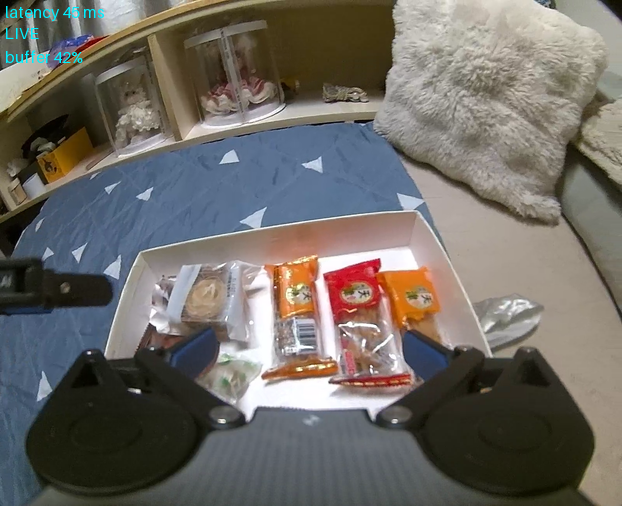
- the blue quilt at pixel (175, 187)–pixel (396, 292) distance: 15.2 inches.
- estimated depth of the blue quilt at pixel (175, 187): 17.1 inches.
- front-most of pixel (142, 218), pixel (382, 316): Pixel (382, 316).
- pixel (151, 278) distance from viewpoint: 12.2 inches.
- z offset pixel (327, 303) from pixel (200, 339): 6.8 inches.
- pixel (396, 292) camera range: 9.8 inches.
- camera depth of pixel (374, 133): 18.5 inches.
